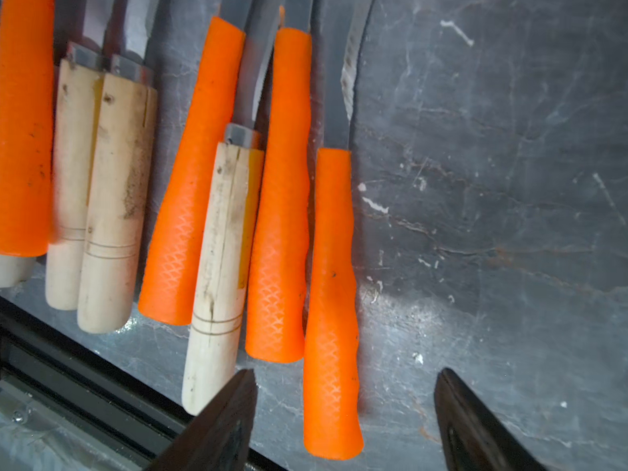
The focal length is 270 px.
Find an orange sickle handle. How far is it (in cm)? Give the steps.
Position in the image: (280, 244)
Endpoints: (261, 194), (308, 196)
Apparent span = √((308 - 261)² + (196 - 194)²) = 47 px
Actual span ≈ 2.1 cm
Depth = focal length × actual span / apparent span = 270 × 2.1 / 47 = 12.1 cm
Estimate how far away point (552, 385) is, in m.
0.130
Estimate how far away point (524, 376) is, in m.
0.132
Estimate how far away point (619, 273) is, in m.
0.115
